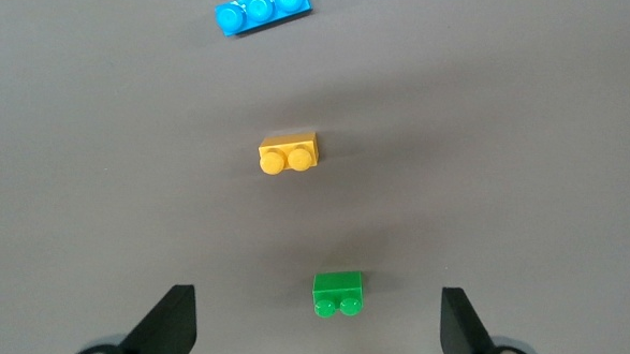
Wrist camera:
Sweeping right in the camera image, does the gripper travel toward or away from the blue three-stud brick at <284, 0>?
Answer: Away from
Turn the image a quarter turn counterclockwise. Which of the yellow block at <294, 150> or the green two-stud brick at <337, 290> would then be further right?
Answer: The green two-stud brick
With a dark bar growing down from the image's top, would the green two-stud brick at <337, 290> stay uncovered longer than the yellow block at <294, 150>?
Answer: Yes
